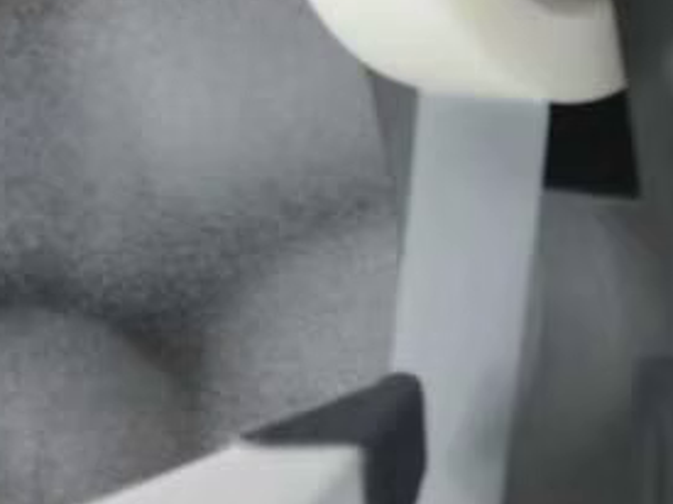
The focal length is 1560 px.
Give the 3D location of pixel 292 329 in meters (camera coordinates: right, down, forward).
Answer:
(-0.008, 0.014, 0.285)

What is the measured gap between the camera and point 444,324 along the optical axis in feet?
0.543

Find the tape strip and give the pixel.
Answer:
(468, 348)

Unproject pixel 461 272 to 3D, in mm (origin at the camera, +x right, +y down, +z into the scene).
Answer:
(13, 2, 166)

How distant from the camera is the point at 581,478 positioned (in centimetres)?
17.3

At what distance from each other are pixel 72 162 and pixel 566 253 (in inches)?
6.61

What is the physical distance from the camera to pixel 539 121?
0.531ft

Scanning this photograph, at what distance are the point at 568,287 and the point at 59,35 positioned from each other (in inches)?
6.54

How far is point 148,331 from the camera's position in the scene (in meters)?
0.320

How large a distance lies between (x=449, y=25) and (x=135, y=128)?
161 millimetres

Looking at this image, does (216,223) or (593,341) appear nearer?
(593,341)

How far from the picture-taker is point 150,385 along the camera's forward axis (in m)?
0.326

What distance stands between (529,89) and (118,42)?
0.517 ft

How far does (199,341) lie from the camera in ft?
1.011

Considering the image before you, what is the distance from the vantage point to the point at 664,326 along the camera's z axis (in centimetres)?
16.9

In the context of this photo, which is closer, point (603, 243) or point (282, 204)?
point (603, 243)

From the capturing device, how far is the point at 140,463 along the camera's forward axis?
0.337m
